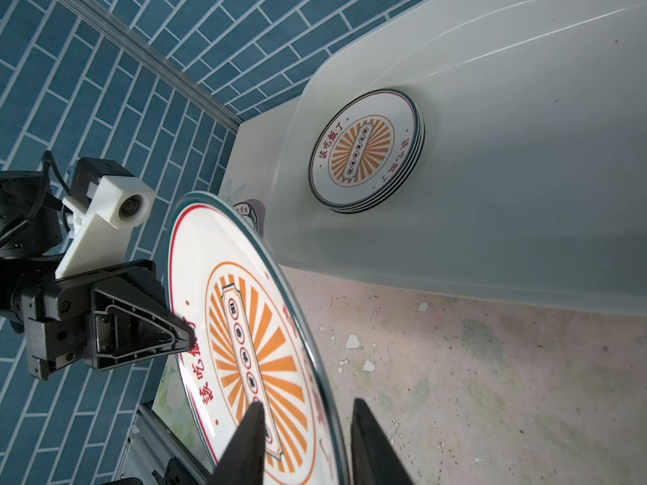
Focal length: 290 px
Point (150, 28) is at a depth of 59.9 cm.
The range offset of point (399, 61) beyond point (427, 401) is 12.8 cm.
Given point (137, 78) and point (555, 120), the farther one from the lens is point (137, 78).
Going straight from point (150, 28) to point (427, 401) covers 80.2 cm.
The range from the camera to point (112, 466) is 61.0 cm.
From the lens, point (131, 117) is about 63.6 cm away.
